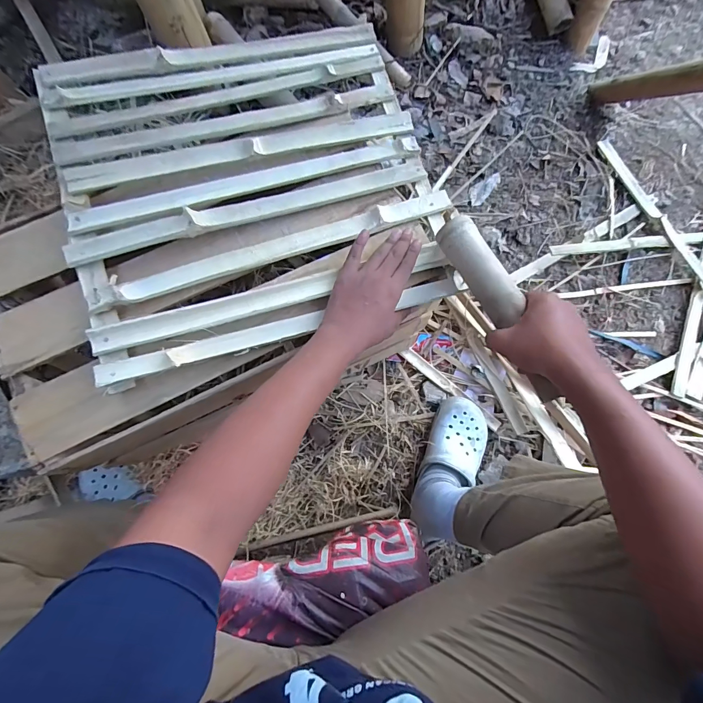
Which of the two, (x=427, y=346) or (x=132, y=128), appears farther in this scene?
(x=427, y=346)

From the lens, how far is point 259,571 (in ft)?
1.631

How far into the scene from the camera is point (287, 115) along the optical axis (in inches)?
21.13

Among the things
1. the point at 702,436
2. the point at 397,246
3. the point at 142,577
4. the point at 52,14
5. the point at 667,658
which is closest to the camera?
the point at 142,577

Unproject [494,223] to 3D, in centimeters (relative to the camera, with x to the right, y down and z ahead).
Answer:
(35.5, -31.7, 90.1)

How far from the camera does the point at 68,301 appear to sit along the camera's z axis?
1.686 ft

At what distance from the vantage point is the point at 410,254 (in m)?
0.481

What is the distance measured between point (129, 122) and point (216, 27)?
2.148 ft

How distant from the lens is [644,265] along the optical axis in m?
0.858

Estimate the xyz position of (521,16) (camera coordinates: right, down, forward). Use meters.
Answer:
(0.474, -0.933, 1.015)

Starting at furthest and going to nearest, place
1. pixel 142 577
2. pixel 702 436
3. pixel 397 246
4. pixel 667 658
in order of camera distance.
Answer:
pixel 702 436 > pixel 397 246 > pixel 667 658 > pixel 142 577

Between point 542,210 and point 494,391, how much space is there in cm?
48.4

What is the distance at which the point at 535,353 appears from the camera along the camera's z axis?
362 mm

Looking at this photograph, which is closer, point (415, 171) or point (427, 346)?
point (415, 171)

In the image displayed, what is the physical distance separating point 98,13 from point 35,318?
1.201 m

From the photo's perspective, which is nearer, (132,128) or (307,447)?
(132,128)

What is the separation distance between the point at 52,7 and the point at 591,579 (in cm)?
178.0

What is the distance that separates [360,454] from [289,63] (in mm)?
710

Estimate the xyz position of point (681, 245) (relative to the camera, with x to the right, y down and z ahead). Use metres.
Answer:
(0.763, -0.244, 0.843)

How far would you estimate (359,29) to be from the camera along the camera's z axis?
0.584 meters

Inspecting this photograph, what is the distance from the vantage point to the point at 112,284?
1.510ft

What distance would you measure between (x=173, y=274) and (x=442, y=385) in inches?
22.49

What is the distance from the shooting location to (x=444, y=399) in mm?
785
